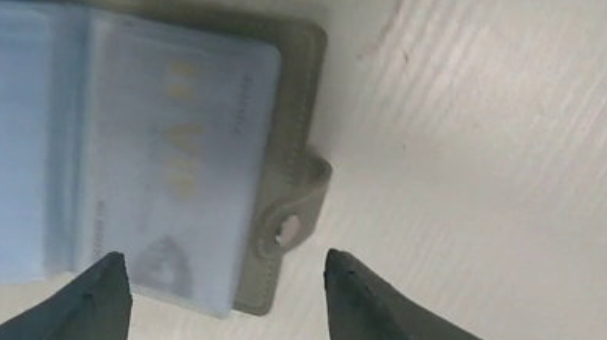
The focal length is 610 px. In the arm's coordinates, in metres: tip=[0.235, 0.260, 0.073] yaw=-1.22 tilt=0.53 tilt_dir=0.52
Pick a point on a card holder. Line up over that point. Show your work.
Card holder: pixel (295, 177)
Where the gripper would land: (247, 168)
Offset right in the image ≈ 0.016 m
Offset up in the image ≈ -0.003 m
Image right, in the arm's axes = (cos(yaw), sin(yaw)) = (cos(-1.22), sin(-1.22)) = (0.344, -0.939)
Image up, in the arm's axes = (-sin(yaw), cos(yaw)) = (0.939, 0.344)
Move = offset right × image right + offset up × image up = 0.016 × (0.344, -0.939) + (-0.003) × (0.939, 0.344) = (0.003, -0.016) m
Goal = tip + move = (0.235, 0.260) + (0.003, -0.016) = (0.238, 0.244) m
Distance to move = √(0.003² + (-0.016)²) = 0.016 m
Lined up before moving (within 0.02 m)? 0.016 < 0.02, so yes
